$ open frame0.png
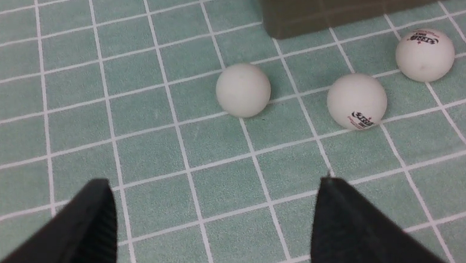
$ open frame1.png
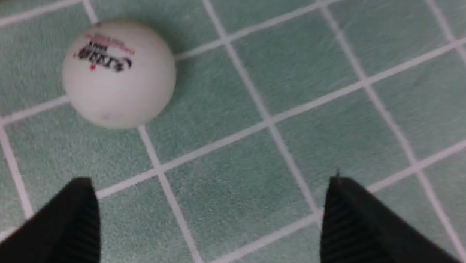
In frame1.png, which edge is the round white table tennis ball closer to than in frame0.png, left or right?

Left

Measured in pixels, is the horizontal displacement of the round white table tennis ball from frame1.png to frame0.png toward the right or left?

Right

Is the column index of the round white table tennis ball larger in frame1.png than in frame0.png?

No

